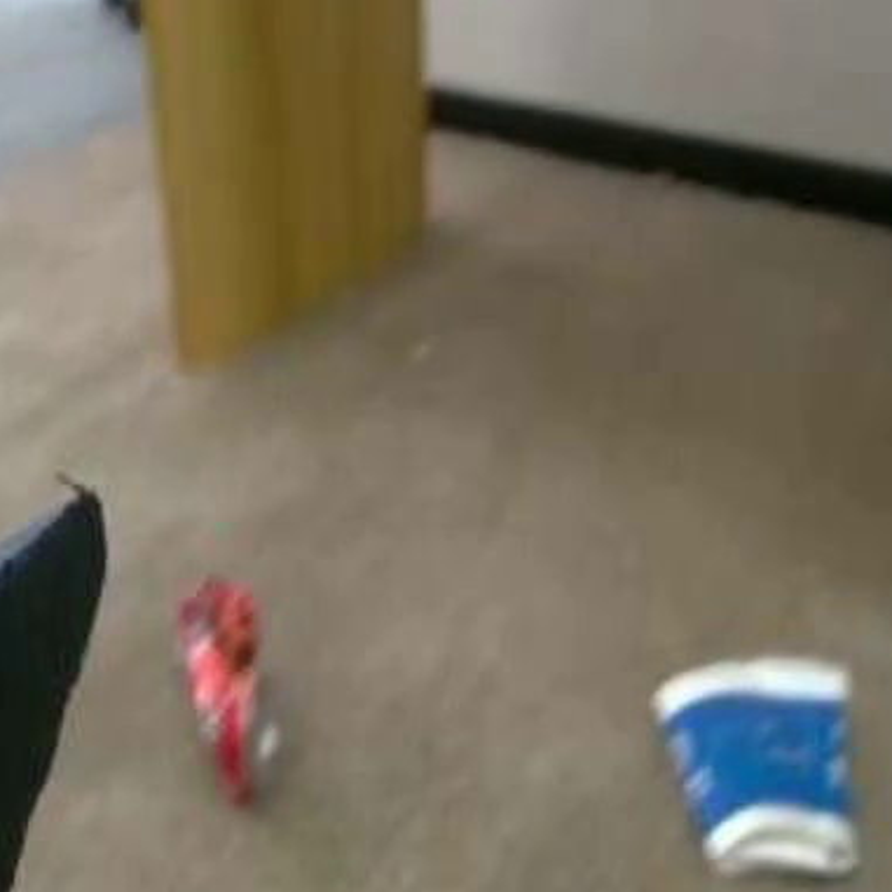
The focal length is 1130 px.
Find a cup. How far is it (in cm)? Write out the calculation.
Location: (769, 762)
Edge pixels: (751, 662), (760, 872)
Apparent size = √((760 - 751)² + (872 - 662)²) = 210 px
Physical size ≈ 11.3 cm
Distance = focal length × physical size / apparent size = 1130 × 11.3 / 210 = 60.8 cm
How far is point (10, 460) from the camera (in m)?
0.919
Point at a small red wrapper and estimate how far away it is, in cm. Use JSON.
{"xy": [225, 680], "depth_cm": 65.8}
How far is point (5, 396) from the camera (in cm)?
100.1
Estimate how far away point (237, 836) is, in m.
0.617
